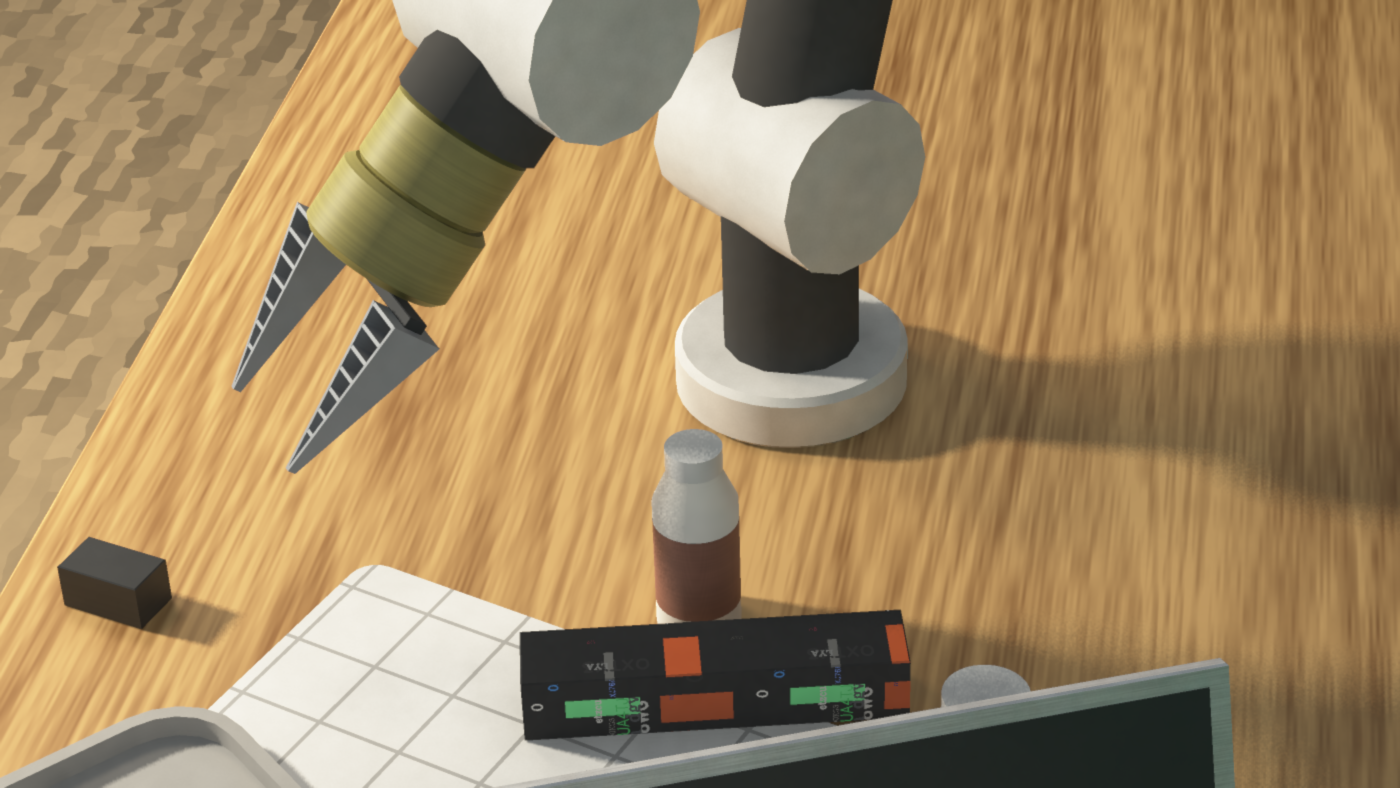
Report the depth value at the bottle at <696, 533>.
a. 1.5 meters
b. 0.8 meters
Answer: a
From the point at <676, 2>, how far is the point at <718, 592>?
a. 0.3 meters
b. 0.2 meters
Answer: a
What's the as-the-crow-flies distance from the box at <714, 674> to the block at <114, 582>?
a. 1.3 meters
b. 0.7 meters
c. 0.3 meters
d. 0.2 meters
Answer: c
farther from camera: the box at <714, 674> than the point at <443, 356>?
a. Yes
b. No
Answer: b
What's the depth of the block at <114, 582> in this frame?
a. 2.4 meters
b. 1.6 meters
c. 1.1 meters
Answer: b
